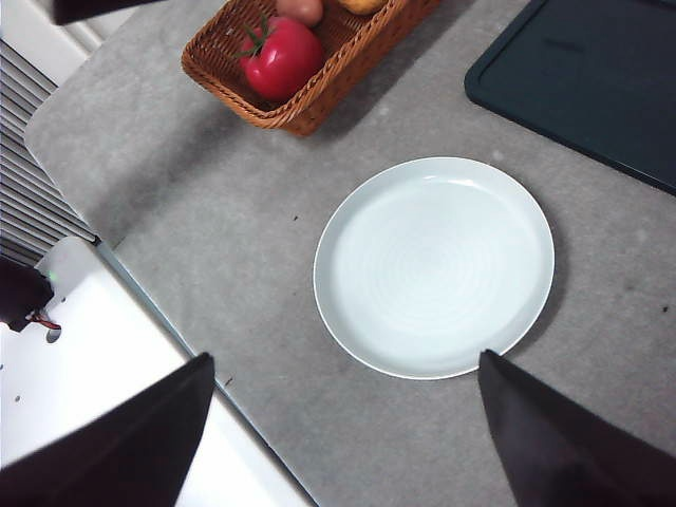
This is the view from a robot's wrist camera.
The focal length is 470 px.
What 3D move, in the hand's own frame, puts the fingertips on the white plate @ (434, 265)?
Right 7.0 cm, down 7.5 cm, forward 24.5 cm.
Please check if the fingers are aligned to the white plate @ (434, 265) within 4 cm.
Nope.
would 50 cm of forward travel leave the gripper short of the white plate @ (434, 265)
Nope.
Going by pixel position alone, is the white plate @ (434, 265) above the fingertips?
Yep.
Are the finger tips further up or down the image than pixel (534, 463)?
Up.
